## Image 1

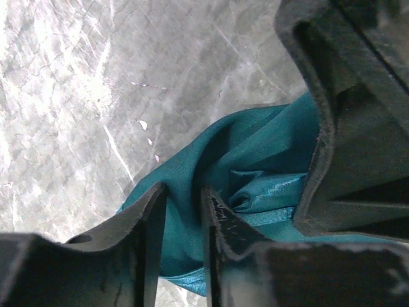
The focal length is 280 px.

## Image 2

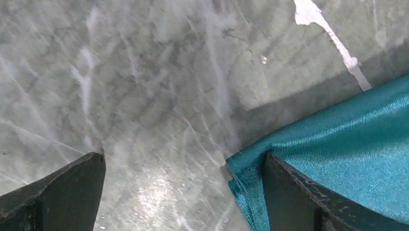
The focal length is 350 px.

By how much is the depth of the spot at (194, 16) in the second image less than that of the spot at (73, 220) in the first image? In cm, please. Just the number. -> 4.8
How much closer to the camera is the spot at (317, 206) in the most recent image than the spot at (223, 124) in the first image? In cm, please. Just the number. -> 5.7
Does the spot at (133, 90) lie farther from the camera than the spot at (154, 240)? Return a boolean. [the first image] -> True
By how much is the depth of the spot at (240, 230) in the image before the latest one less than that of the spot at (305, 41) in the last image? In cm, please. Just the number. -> 6.5
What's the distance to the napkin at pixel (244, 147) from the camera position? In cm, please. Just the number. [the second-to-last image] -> 14.4
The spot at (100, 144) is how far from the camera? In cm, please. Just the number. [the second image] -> 14.9
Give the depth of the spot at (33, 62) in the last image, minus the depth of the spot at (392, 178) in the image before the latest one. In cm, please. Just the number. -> 3.4
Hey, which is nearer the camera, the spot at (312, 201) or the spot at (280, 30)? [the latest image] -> spot at (312, 201)
